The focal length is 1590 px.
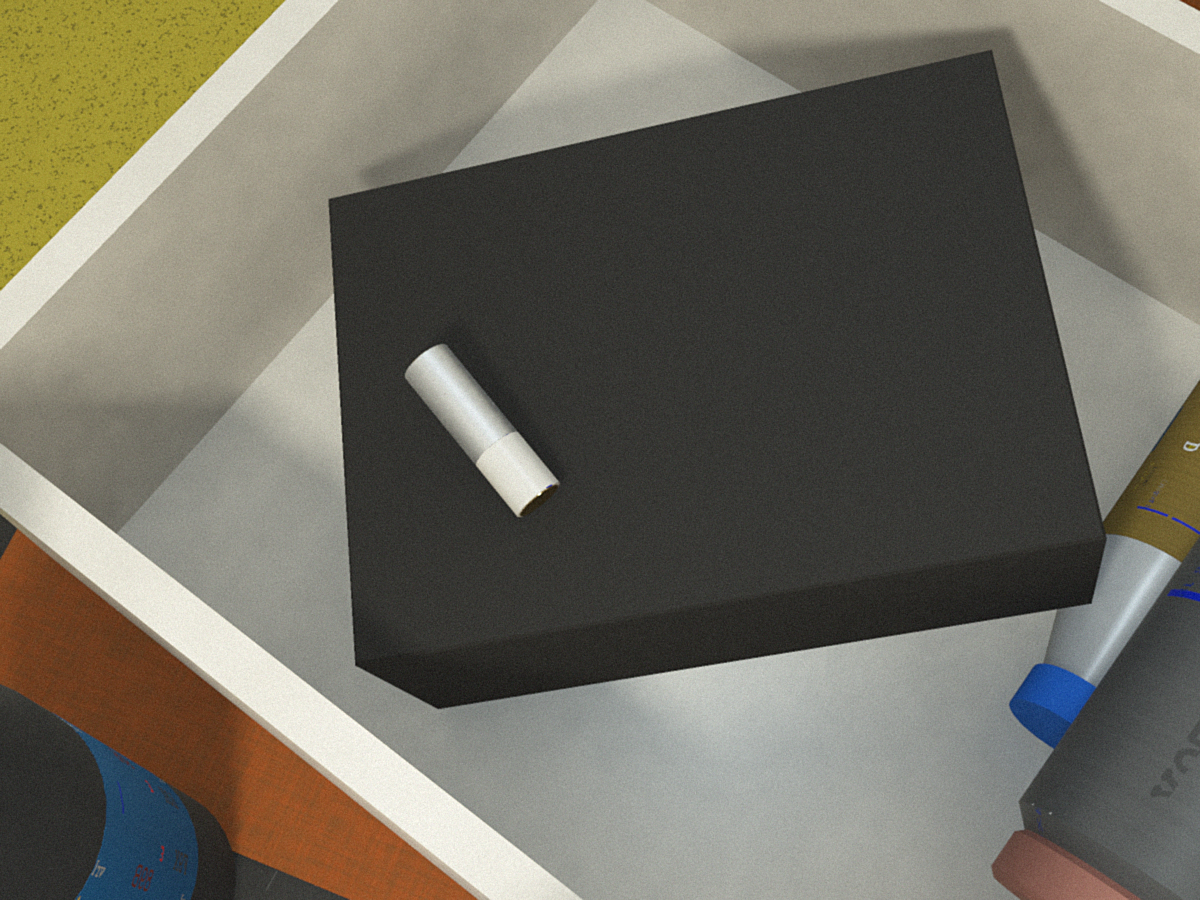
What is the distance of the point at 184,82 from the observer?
159.2 cm

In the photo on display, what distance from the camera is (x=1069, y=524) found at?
0.393 metres

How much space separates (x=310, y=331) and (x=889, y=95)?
0.699ft

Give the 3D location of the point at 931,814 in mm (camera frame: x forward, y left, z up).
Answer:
(471, -98, -108)

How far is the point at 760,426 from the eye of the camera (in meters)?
0.420

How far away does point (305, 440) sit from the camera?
1.727ft

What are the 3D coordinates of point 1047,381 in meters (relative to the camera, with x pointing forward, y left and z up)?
(0.406, -0.115, 0.018)

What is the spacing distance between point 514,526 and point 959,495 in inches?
4.61

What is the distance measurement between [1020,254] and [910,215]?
3.1 centimetres

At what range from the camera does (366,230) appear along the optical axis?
469 millimetres

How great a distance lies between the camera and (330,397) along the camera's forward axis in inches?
20.94

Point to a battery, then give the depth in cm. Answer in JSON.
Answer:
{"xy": [481, 430], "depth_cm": 41.8}

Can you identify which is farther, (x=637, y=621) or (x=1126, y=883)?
(x=637, y=621)

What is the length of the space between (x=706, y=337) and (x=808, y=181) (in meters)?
0.053

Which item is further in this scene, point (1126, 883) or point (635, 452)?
point (635, 452)

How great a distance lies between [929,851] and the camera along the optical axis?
0.467 metres

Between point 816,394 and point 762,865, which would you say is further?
point 762,865

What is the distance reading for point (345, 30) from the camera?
0.461 m
